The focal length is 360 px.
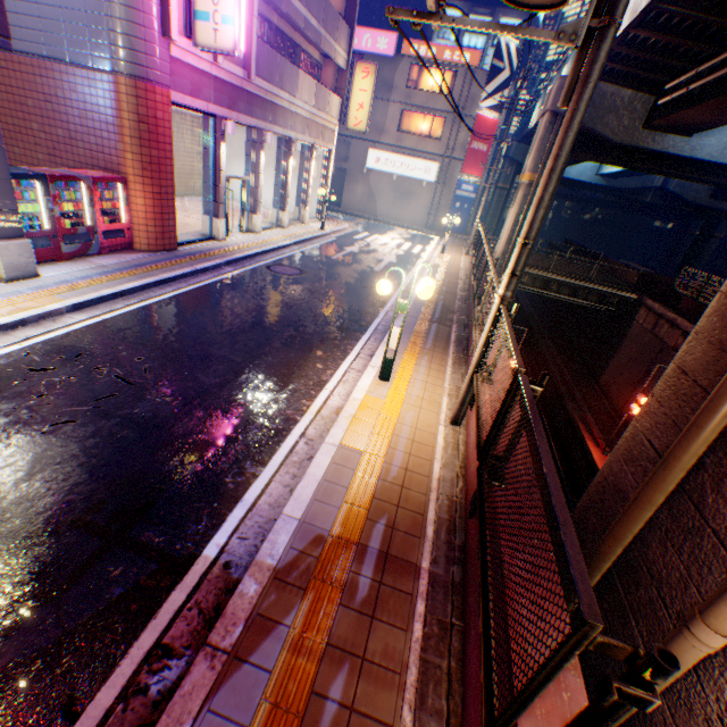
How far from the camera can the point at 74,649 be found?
2.95 m

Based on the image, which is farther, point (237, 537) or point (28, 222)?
point (28, 222)

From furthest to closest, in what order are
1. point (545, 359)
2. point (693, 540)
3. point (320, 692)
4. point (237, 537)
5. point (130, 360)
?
1. point (545, 359)
2. point (130, 360)
3. point (237, 537)
4. point (693, 540)
5. point (320, 692)

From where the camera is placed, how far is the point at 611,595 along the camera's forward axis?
3807 mm

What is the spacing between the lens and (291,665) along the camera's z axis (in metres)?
2.95

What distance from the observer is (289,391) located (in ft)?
22.1

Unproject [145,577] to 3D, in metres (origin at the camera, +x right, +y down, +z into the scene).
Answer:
(-2.10, 2.07, 3.51)

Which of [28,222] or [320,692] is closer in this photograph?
[320,692]

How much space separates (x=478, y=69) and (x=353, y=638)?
116 ft

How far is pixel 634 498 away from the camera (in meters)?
3.40

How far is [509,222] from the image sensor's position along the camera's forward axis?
68.6ft

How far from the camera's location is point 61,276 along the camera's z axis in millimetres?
8711

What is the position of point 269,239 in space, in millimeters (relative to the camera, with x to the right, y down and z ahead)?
(-4302, -5710, 16688)

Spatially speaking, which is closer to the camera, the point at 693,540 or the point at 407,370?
the point at 693,540

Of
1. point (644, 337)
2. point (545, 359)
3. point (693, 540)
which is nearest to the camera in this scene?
point (693, 540)

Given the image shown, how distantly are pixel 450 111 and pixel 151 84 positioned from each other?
25.8 meters

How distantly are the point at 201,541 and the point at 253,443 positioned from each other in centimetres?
162

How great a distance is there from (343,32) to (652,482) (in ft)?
80.8

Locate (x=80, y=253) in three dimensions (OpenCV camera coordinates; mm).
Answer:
(-7651, -2959, 9812)

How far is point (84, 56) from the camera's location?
9438 mm

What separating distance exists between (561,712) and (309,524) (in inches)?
105

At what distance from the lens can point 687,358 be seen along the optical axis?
3.75 meters

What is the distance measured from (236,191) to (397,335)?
23.7 metres
